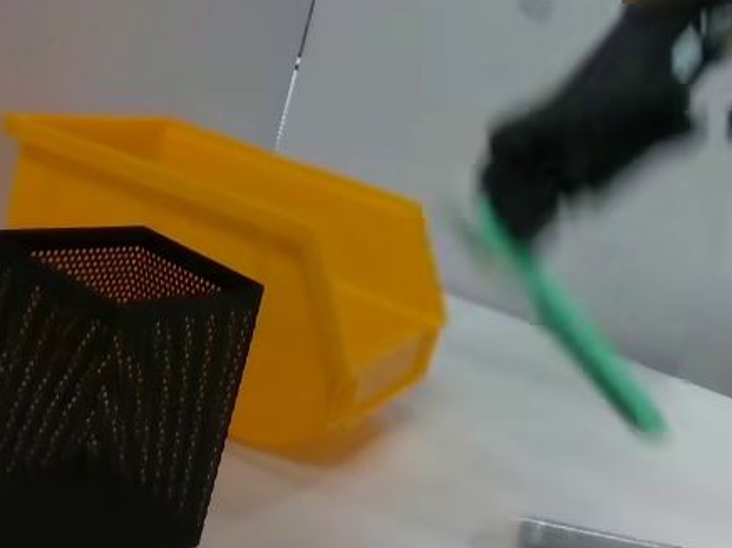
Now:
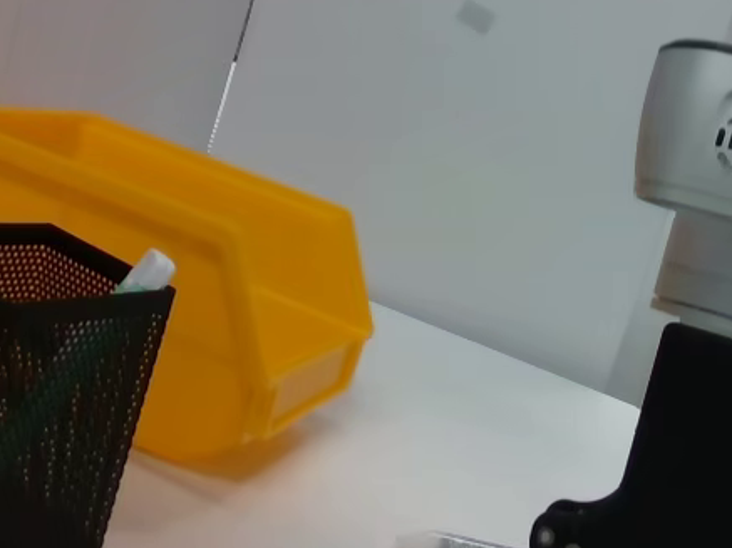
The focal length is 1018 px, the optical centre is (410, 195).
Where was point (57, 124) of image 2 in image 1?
[139, 130]
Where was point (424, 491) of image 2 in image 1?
[504, 476]
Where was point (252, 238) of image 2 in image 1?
[327, 234]
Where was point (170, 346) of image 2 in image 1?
[256, 339]
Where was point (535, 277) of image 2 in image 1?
[605, 263]
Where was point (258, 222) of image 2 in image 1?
[333, 217]
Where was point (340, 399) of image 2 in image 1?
[418, 388]
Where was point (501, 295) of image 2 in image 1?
[572, 282]
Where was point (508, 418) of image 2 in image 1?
[583, 403]
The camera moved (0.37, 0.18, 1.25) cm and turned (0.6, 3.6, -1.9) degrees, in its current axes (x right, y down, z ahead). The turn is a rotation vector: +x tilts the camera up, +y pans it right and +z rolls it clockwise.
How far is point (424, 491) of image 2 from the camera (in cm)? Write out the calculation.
Same point in image 1: (504, 476)
Lens distortion: small
Without the rotation = (504, 476) rotated by (-0.6, -3.6, 1.9) degrees = (430, 488)
Parallax in x = 430 - 424 = 6 px, too small to triangulate
Estimated depth ≈ 52.5 cm
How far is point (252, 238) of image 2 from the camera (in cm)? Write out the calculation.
Same point in image 1: (327, 234)
Lens distortion: small
Without the rotation = (327, 234) rotated by (-0.6, -3.6, 1.9) degrees = (261, 241)
Parallax in x = 261 - 252 = 9 px, too small to triangulate
Estimated depth ≈ 57.6 cm
